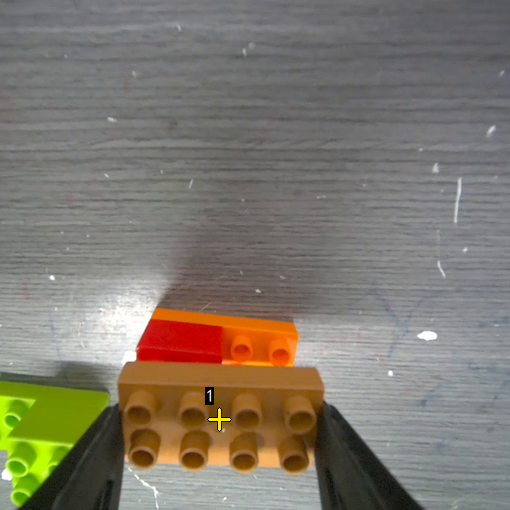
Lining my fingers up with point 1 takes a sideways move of 3 mm to the left.
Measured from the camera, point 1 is 87 mm away.
